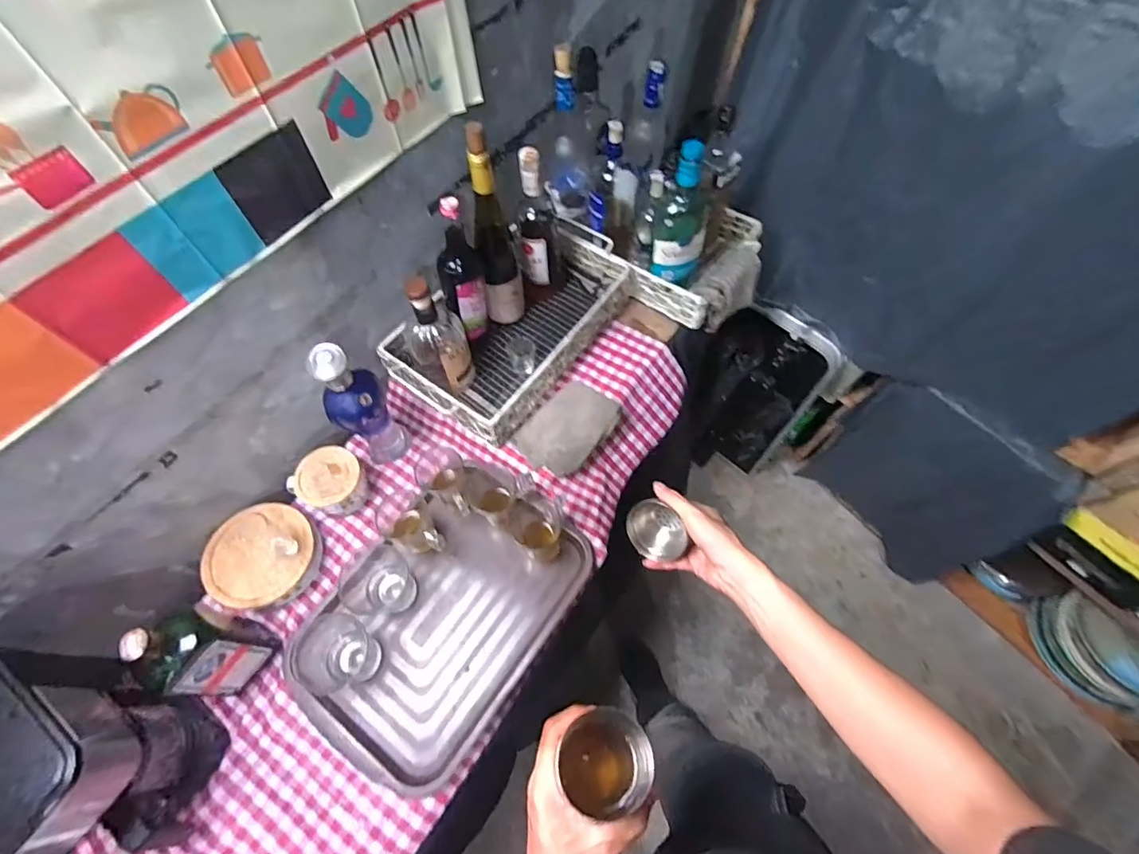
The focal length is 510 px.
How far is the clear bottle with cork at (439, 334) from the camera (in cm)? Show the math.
Endpoints: (405, 282), (464, 390)
Real span ≈ 19.7 cm
Span in the image = √((464 − 405)² + (390 − 282)²) = 123 px
Distance = focal length × real span ÷ span in the image = 510 × 19.7 ÷ 123 = 81.7 cm
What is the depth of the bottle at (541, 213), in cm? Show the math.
Endpoints: (521, 148), (549, 298)
Real span ≈ 26.5 cm
Span in the image = √((549 − 521)² + (298 − 148)²) = 153 px
Distance = focal length × real span ÷ span in the image = 510 × 26.5 ÷ 153 = 88.3 cm
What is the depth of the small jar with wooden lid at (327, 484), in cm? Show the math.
Endpoints: (286, 482), (368, 482)
Real span ≈ 13.2 cm
Span in the image = 368 − 286 = 82 px
Distance = focal length × real span ÷ span in the image = 510 × 13.2 ÷ 82 = 82.1 cm
